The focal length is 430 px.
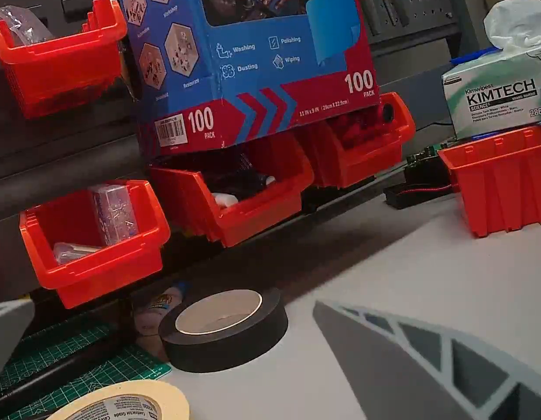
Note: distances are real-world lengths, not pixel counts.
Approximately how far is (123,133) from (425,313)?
36.3cm

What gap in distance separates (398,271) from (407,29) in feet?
1.54

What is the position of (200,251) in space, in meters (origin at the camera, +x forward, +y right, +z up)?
(0.593, -0.093, -0.060)

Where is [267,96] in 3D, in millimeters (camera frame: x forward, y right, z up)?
(333, 1, 88)

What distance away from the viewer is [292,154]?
0.39 metres

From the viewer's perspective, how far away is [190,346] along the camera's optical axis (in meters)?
0.33

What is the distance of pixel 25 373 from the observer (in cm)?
39.0

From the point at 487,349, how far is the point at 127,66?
1.321ft

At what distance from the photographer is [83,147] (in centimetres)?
45.9

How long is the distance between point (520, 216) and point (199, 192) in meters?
0.30

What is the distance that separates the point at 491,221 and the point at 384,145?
12.3 centimetres

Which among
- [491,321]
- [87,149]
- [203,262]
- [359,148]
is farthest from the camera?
[203,262]

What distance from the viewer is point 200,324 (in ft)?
1.18

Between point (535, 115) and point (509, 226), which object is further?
point (535, 115)

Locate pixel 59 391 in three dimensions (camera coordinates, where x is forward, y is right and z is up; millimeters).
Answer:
(342, -179, -164)

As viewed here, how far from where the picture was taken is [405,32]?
2.317 feet

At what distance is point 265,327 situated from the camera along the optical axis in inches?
13.38

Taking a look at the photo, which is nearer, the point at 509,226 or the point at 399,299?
the point at 399,299

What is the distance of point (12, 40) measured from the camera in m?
0.30

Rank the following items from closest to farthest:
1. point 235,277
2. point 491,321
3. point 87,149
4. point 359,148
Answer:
point 491,321 → point 359,148 → point 87,149 → point 235,277

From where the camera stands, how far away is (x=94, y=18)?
0.35 meters

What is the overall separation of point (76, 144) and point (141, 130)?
9.7 centimetres

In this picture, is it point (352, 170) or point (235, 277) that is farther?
point (235, 277)
